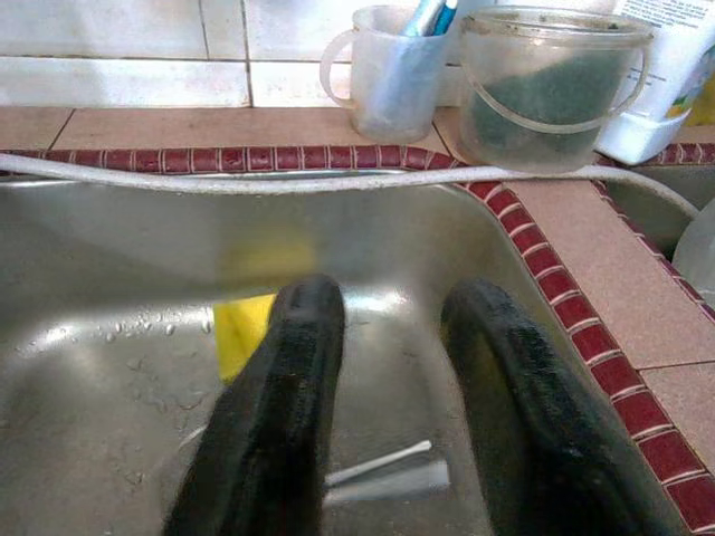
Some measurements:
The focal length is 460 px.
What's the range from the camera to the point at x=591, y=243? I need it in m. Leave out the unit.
0.280

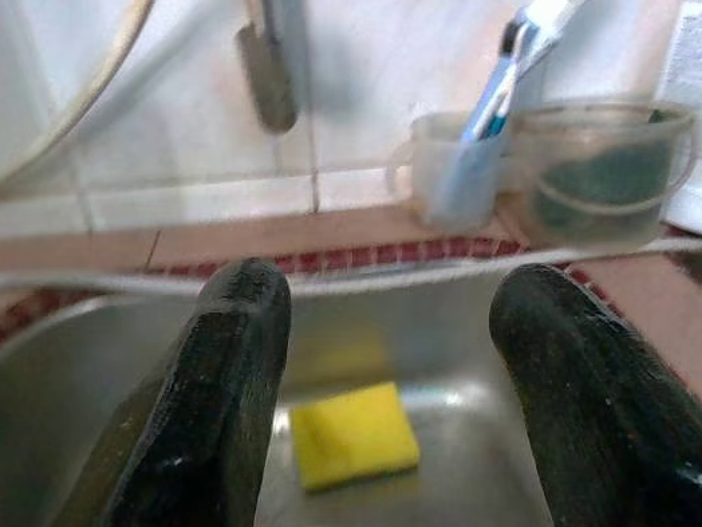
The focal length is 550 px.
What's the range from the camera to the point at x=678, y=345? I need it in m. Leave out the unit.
0.316

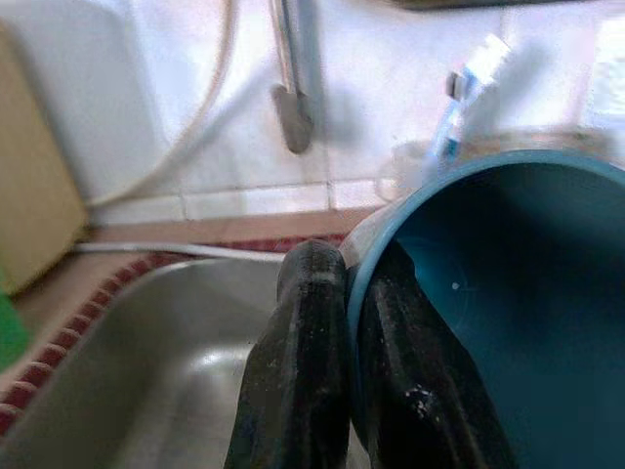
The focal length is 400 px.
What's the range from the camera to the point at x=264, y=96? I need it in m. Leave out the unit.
0.435

